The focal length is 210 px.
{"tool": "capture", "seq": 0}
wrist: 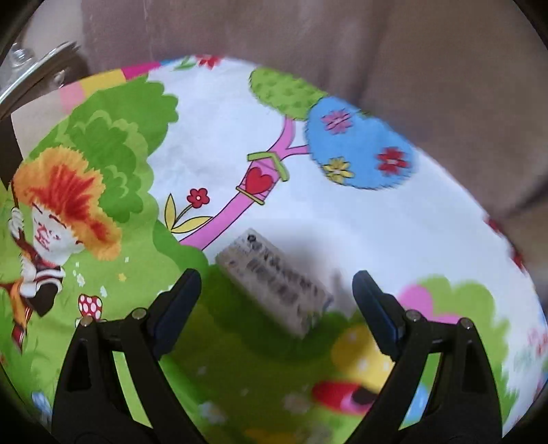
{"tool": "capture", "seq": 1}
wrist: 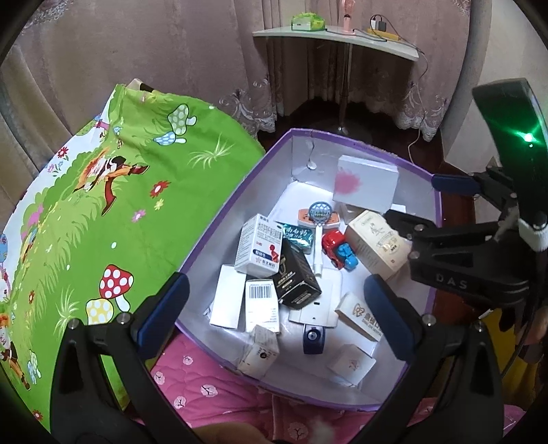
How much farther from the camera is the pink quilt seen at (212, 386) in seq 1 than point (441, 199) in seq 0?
3.8 centimetres
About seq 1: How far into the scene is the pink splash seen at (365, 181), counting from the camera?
27.4 centimetres
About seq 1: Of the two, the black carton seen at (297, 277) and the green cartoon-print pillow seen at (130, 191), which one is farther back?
the green cartoon-print pillow
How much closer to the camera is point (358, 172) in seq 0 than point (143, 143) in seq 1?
15.9 centimetres
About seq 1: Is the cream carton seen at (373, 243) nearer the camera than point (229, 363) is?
no
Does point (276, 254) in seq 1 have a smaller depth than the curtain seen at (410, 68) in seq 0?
no
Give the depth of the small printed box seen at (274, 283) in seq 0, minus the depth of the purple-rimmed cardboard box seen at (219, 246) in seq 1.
-12.2 centimetres
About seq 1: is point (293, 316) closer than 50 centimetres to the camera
yes
